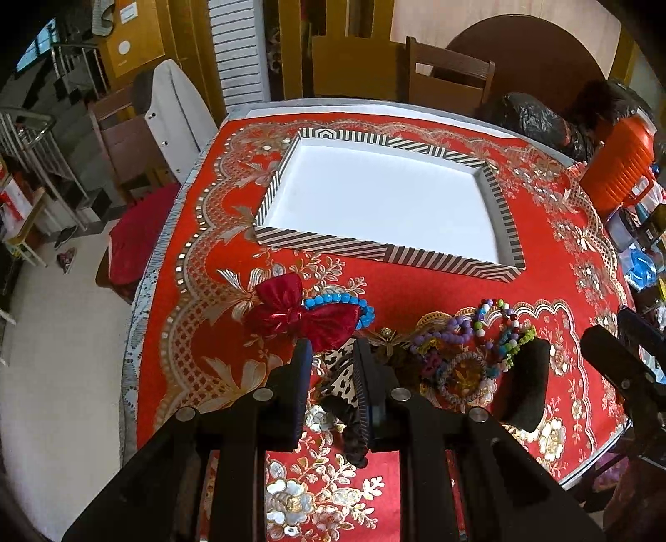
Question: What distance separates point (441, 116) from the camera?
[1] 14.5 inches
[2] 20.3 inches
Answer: 2

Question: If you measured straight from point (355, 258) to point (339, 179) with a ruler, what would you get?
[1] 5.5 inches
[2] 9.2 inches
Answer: 1

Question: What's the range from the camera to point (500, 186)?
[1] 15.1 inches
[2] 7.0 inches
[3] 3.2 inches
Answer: 1

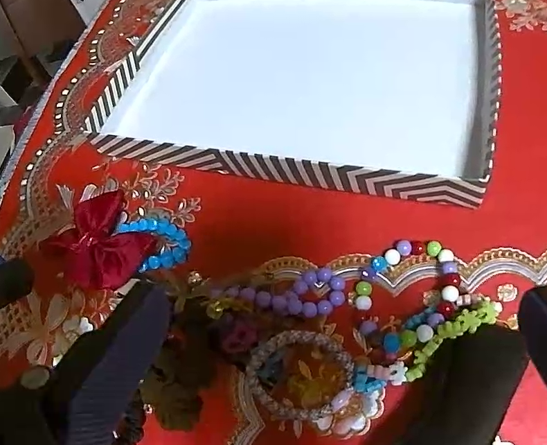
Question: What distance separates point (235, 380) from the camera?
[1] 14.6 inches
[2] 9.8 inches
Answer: 2

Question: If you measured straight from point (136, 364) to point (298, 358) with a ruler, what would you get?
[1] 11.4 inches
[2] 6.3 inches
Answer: 2

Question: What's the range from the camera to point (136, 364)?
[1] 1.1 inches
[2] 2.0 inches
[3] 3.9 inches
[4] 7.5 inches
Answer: 3

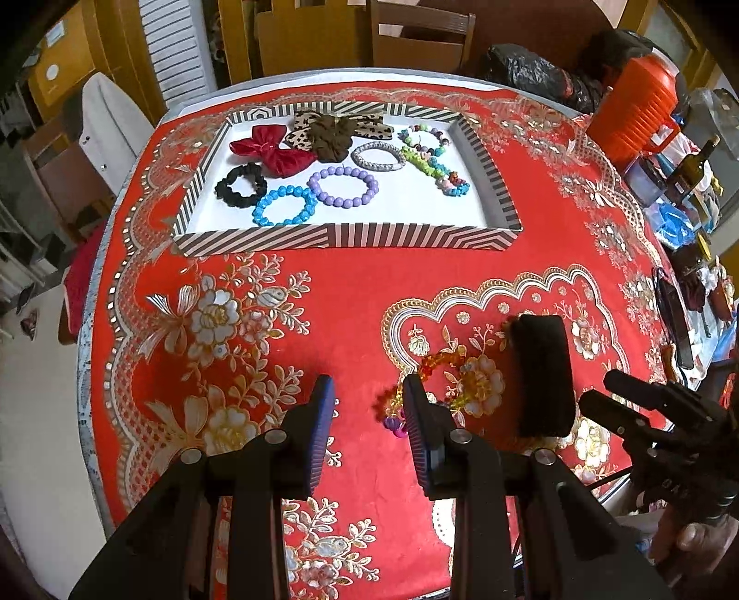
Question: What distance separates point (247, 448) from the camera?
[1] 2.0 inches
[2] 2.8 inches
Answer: 2

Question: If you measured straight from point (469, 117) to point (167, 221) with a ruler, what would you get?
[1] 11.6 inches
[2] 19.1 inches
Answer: 2

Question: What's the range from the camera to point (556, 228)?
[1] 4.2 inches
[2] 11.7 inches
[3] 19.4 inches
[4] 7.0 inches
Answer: 2

